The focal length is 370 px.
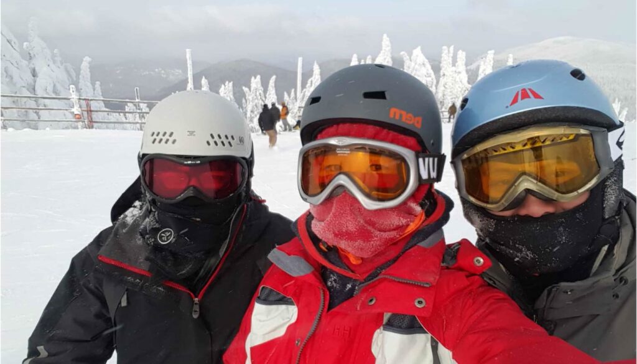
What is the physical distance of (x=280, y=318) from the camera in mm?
1829

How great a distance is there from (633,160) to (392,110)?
13521 mm

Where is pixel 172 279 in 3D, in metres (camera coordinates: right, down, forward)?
(-0.84, 0.56, 2.14)

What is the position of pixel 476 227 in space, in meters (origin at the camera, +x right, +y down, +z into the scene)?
(0.92, 0.26, 2.17)

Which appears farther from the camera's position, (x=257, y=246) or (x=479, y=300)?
(x=257, y=246)

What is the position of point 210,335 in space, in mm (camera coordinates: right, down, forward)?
(-616, 876, 2131)

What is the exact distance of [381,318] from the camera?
5.31ft

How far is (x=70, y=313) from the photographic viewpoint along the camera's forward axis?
2131 mm

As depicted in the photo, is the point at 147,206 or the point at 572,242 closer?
the point at 572,242

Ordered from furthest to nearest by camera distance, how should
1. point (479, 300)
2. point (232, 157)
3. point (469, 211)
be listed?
point (232, 157) > point (469, 211) > point (479, 300)

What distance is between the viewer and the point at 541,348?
4.21 ft

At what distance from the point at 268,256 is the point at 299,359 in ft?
1.83

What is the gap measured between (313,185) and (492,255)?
1062 mm

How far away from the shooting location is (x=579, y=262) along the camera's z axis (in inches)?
73.5

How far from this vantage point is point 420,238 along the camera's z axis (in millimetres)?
1754

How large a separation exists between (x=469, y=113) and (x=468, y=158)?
0.27 metres

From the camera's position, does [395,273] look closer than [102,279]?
Yes

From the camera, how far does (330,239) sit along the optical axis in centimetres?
183

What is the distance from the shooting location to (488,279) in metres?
1.80

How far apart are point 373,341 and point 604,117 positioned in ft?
5.51

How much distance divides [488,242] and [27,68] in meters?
38.7

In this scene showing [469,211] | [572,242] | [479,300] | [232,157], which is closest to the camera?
[479,300]

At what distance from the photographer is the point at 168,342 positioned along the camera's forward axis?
81.6 inches
